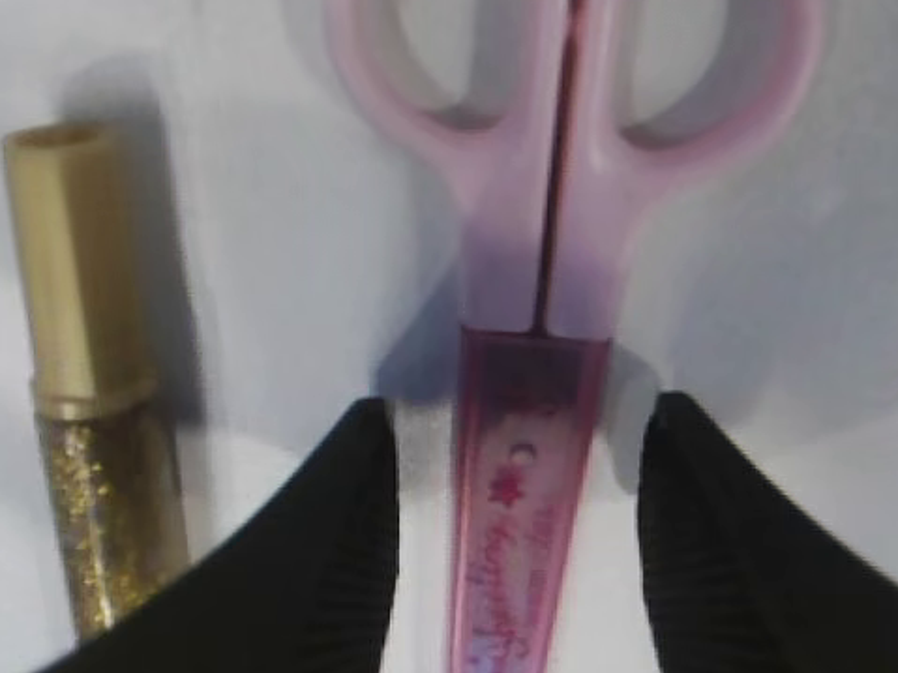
**Question:** How do I get my jaws over to the pink-handled scissors at (552, 188)? Need all three directions. In cm, please. Roughly is fine.
**Answer:** Right by 0 centimeters, up by 3 centimeters, forward by 0 centimeters

**Question:** camera to the gold-capped tube at (102, 428) distance pls
In cm, please. Roughly is fine.
**Answer:** 11 centimeters

